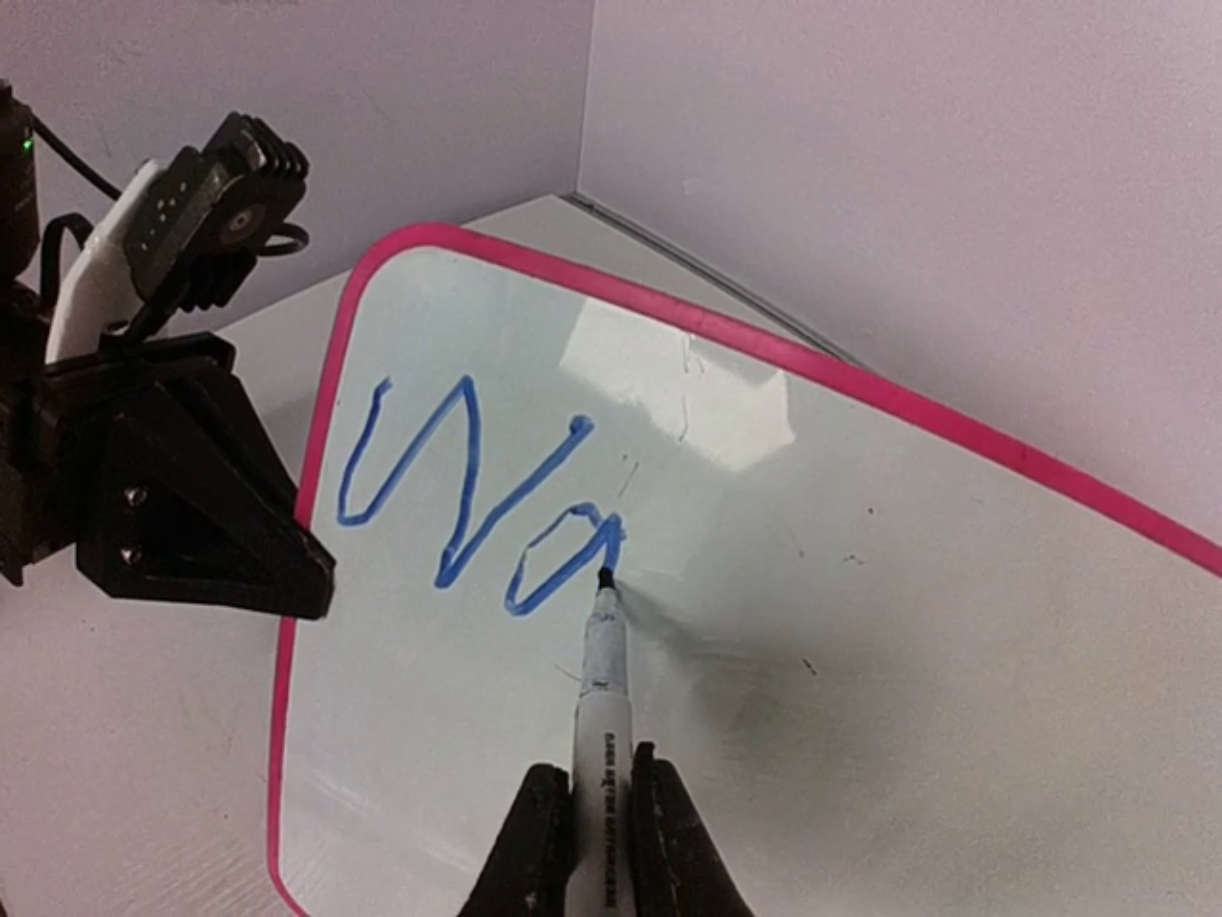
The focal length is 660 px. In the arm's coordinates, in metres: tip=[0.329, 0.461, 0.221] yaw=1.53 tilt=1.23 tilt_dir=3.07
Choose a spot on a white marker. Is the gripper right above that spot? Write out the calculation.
White marker: pixel (600, 696)
Where the gripper would land: (611, 787)
Error right in the picture ≈ -0.002 m
Error up in the picture ≈ 0.017 m
Picture right, in the arm's axes = (cos(yaw), sin(yaw)) = (cos(1.53), sin(1.53)) = (0.041, 0.999)
Picture up, in the arm's axes = (-sin(yaw), cos(yaw)) = (-0.999, 0.041)
Move = error right × picture right + error up × picture up = -0.002 × (0.041, 0.999) + 0.017 × (-0.999, 0.041) = (-0.017, -0.001) m
Target = tip + move = (0.329, 0.461) + (-0.017, -0.001) = (0.312, 0.460) m
Length of the move = √((-0.017)² + (-0.001)²) = 0.017 m
Lined up (within 0.02 m)? 0.017 < 0.02, so yes
